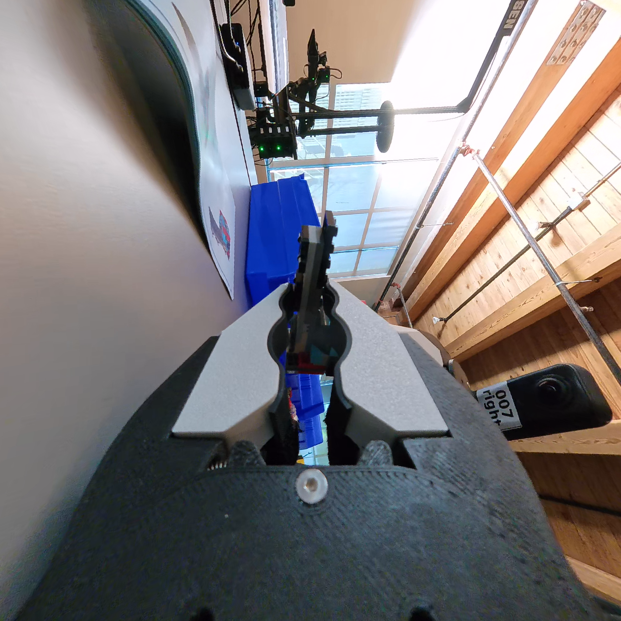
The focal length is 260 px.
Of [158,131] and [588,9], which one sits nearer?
[158,131]

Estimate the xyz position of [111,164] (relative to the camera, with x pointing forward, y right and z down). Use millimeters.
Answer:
(85, -65, -48)

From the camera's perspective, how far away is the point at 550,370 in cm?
20.3

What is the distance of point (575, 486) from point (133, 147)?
13.397 feet

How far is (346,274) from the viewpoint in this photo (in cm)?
499.7

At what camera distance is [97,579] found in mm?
40

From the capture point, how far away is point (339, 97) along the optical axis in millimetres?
2348

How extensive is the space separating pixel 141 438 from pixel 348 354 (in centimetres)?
6.0

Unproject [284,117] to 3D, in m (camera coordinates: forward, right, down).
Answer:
(1.419, -0.140, -1.049)

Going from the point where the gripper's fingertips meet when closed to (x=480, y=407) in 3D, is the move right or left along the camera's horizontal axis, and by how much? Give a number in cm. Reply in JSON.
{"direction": "right", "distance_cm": 4.5}

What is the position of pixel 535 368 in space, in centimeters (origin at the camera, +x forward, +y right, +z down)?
(287.1, 247.5, 64.0)

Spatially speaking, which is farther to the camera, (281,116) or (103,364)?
(281,116)

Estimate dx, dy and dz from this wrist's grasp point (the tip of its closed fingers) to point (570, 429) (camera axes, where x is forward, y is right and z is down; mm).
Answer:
(35, 187, 102)

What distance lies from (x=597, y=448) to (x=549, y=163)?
8.313ft

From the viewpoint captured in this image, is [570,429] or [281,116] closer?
[570,429]

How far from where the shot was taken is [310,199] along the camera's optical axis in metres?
0.423

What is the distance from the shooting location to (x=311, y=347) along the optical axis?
0.134 meters

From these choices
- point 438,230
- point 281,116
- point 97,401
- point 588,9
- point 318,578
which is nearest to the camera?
point 318,578

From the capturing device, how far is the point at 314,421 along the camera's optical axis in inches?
25.02

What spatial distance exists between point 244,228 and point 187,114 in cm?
24.8

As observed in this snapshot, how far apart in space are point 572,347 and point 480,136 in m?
2.293

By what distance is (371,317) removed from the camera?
0.103m

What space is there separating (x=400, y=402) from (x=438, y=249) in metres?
4.688

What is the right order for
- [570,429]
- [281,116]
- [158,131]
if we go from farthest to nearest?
[281,116] → [570,429] → [158,131]

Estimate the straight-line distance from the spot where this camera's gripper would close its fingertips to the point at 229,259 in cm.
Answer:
11.7

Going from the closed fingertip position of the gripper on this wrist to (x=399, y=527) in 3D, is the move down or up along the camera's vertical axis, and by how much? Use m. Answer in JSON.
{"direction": "down", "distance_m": 0.054}

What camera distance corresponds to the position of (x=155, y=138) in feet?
0.387
